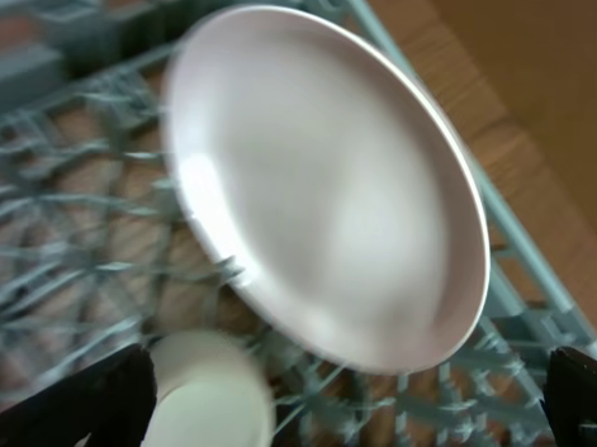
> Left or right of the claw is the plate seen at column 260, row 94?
left
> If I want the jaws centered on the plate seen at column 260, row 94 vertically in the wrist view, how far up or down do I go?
44mm up
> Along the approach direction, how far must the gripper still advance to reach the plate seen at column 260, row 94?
123mm
